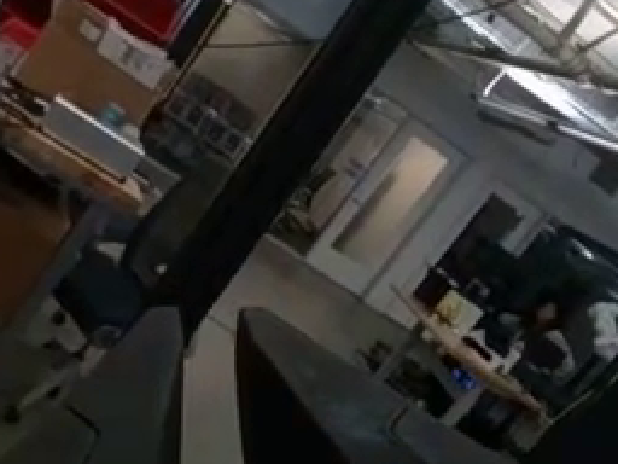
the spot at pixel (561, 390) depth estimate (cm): 596
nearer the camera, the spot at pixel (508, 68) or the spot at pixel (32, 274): spot at pixel (32, 274)
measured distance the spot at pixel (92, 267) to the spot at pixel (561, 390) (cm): 402
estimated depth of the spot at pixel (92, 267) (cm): 302
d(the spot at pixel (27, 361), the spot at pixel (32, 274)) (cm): 64
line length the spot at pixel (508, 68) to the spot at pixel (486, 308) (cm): 170
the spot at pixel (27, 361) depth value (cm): 281
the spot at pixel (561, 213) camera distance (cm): 614
